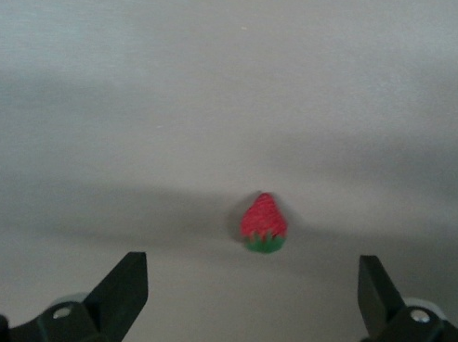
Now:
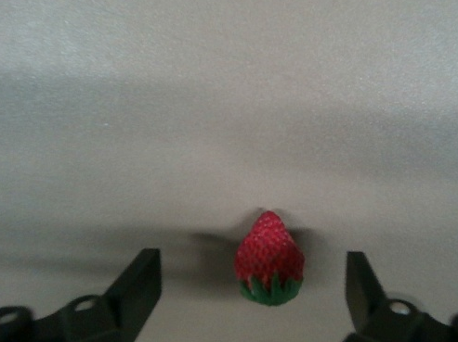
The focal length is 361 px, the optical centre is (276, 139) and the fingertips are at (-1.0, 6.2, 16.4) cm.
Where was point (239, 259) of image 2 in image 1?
[243, 221]
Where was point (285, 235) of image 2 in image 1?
[277, 209]
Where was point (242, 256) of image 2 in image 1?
[246, 220]
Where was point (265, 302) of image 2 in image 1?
[259, 251]
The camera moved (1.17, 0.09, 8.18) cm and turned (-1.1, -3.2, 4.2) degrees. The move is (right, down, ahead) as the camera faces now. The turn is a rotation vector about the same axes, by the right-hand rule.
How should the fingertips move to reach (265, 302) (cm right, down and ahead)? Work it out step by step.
In image 1: (259, 251)
Lens distortion: small
Without the rotation = (259, 251) rotated by (1.1, 3.2, -4.2) degrees = (287, 244)
Disparity in y = 244 - 302 = -58 px
Pixels from centre = 244 - 139 = 105 px
Depth = (focal length × move down - pixels from centre × move ahead) / disparity = (361 × 0.09 - 105 × 8.18) / (-58) = (32.49 - 858.9) / (-58) = -826.41 / (-58) = 14.2 cm
Right of the camera = (x - centre x) × depth / focal length = (265 - 276) × 14.2 / 361 = -0.4 cm
Down from the camera = (y - centre y) × depth / focal length = (302 - 139) × 14.2 / 361 = 6.4 cm
Offset = (right, down, depth) - fingertips = (-0.4, 6.4, 14.2) - (-1.0, 6.2, 16.4) = (0.6, 0.2, -2.2) cm
Between the fingers? yes
